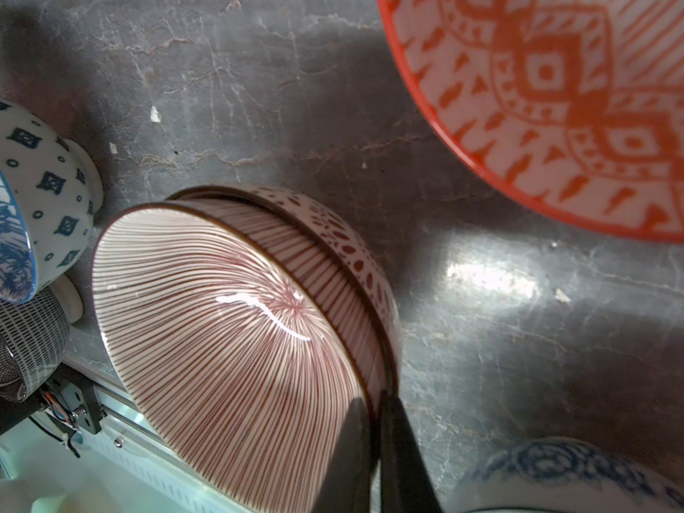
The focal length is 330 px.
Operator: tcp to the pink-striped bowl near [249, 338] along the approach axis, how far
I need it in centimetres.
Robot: Depth-wise, along the approach, the pink-striped bowl near [249, 338] lies in front of the fingers by 5.3 cm.
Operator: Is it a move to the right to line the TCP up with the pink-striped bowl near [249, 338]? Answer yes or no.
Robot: No
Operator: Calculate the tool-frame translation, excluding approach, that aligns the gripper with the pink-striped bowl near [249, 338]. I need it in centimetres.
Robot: The alignment correction needed for the pink-striped bowl near [249, 338] in the end effector's frame is 5.8 cm to the left and 2.3 cm down.
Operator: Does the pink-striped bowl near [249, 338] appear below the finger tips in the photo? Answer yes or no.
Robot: No.
